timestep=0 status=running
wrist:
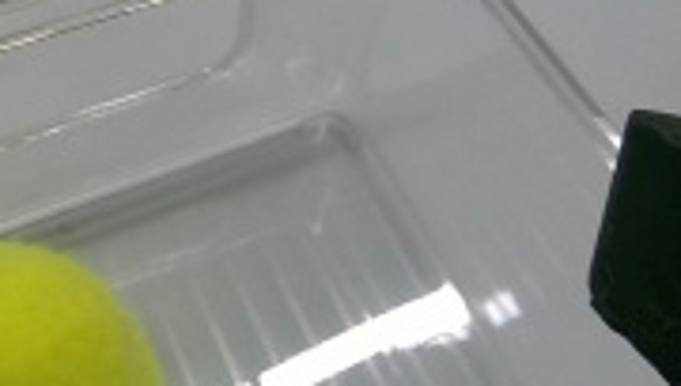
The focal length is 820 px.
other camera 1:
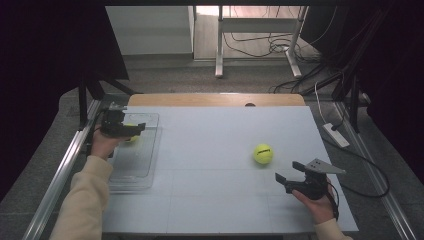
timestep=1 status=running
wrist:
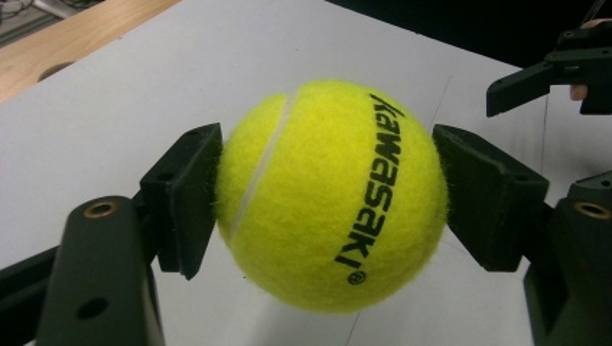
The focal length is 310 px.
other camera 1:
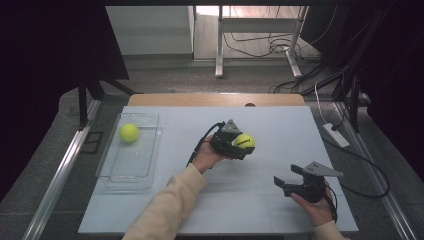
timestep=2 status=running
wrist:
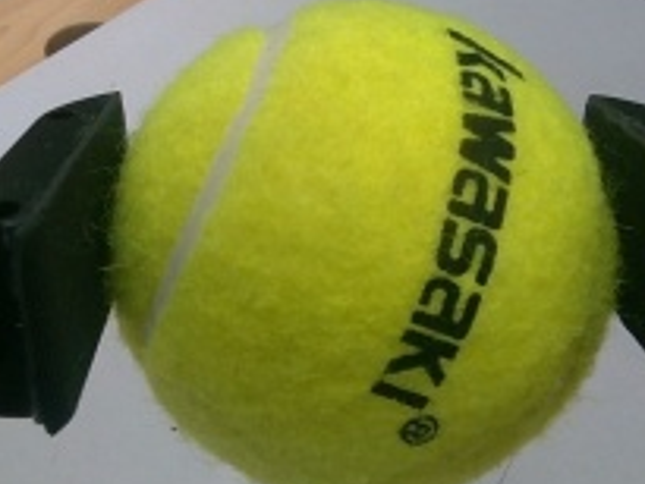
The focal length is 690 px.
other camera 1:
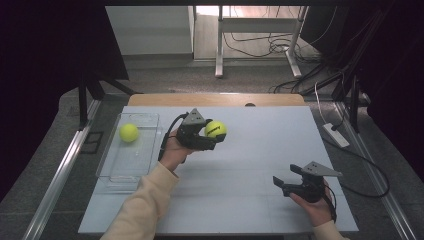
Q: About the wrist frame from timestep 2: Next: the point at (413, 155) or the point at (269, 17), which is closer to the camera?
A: the point at (413, 155)
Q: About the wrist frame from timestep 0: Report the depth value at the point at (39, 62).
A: 22.3 cm
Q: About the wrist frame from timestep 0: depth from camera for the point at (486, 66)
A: 24.5 cm
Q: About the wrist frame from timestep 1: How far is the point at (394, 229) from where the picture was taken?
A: 7.8 cm
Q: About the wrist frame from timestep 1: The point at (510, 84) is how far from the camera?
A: 20.2 cm
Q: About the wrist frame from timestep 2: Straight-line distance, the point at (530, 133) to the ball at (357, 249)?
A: 2.7 cm
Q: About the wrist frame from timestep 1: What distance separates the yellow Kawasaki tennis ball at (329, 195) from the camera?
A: 7.5 cm
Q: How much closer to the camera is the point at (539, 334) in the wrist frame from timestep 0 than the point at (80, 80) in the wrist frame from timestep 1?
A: 5.2 cm
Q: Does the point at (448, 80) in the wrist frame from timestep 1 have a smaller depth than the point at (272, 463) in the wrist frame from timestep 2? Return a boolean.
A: false
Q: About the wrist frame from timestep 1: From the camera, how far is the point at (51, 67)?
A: 29.7 cm
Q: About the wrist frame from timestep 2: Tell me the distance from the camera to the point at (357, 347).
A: 7.7 cm
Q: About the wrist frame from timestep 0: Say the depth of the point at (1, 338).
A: 12.0 cm
